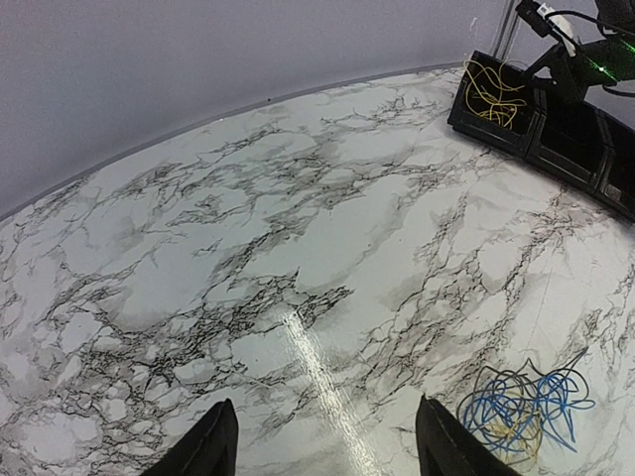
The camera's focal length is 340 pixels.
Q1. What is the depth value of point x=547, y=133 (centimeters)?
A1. It's about 47.0 cm away.

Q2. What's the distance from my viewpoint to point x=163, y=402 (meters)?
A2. 0.253 m or so.

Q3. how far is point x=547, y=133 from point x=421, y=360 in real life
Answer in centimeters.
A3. Looks like 46.1 cm.

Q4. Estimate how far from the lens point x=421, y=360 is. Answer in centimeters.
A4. Roughly 28.1 cm from the viewpoint.

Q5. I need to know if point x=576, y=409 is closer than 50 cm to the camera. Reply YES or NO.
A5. YES

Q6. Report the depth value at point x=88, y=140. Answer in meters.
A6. Depth: 0.391 m.

